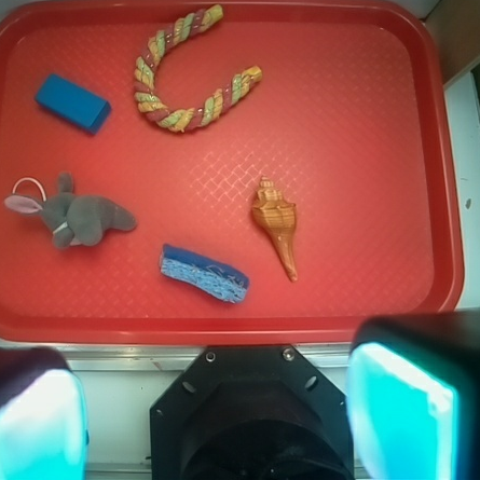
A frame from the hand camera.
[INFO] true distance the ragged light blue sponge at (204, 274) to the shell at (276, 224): 6.8 cm
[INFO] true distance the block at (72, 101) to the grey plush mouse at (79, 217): 10.8 cm
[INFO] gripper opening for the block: 3.0 cm
